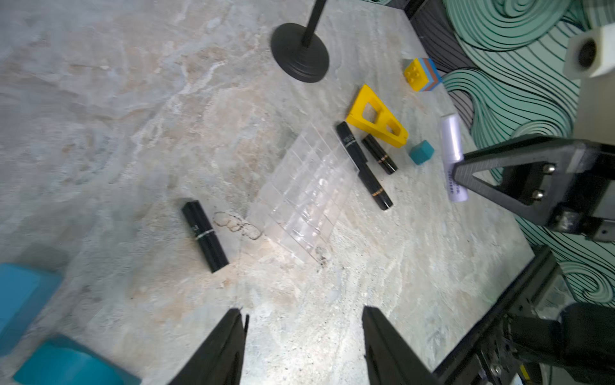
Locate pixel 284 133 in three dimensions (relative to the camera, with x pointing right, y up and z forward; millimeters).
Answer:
(-30, 89, 332)

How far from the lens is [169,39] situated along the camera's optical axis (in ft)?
0.994

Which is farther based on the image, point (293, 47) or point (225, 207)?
point (293, 47)

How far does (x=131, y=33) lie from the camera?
283mm

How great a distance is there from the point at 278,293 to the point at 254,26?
0.405 meters

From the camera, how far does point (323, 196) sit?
0.325m

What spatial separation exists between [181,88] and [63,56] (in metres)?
0.118

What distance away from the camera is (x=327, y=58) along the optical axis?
0.402 metres

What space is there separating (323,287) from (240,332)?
211 mm

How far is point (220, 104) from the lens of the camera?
30.3 centimetres

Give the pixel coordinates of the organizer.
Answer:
[306, 197]

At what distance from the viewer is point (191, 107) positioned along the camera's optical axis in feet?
0.935

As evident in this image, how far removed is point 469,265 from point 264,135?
1.430ft

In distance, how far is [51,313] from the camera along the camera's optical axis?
0.181m

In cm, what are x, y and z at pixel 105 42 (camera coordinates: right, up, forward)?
(-24.5, 17.9, 26.7)

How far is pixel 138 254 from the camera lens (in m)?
0.216

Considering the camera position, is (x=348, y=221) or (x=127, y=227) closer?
(x=127, y=227)

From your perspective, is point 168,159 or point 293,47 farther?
point 293,47
